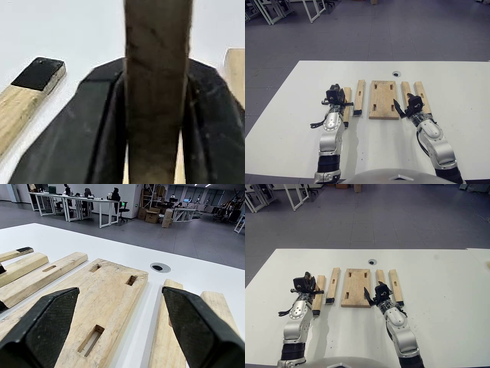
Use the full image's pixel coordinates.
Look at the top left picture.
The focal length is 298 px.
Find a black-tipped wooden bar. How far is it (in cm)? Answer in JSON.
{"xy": [159, 18], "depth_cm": 5.9}
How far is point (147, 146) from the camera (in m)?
0.075
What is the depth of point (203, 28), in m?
0.321
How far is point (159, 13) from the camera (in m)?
0.058
